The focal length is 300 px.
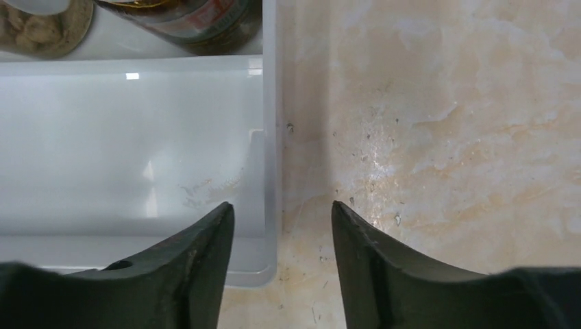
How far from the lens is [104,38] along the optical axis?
0.166 m

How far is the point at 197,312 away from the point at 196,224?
0.101ft

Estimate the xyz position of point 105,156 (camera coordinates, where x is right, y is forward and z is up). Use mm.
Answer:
(-113, 179, 6)

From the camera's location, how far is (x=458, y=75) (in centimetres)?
16.2

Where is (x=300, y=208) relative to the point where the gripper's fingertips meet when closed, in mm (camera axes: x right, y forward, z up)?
(10, 31, -5)

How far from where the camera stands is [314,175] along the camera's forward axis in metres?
0.176

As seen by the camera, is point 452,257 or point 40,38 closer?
point 40,38

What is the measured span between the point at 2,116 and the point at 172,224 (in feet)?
0.395

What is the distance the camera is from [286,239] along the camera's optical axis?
0.184 meters

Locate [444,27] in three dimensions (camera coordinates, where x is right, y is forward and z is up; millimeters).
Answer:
(83, 158, 75)

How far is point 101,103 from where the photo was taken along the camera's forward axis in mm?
173

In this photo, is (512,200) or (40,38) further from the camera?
(512,200)

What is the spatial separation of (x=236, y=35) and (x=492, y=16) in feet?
0.445

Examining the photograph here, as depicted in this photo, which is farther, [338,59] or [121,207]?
[121,207]

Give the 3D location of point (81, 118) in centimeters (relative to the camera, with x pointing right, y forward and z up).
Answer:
(-12.5, 17.5, 2.9)

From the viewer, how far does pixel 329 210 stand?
0.179m

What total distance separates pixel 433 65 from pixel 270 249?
133 millimetres

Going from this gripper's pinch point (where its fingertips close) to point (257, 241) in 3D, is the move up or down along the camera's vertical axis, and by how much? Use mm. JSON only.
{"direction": "down", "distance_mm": 25}

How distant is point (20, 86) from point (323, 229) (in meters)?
0.200

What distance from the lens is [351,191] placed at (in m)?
0.177

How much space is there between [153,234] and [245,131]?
88mm

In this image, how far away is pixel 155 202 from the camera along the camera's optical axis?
183mm

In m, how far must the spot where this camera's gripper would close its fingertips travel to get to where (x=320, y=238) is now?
0.047

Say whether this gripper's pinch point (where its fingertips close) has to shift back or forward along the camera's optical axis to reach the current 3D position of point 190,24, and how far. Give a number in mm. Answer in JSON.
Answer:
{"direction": "back", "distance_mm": 41}

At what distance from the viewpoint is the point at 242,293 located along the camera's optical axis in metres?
0.192
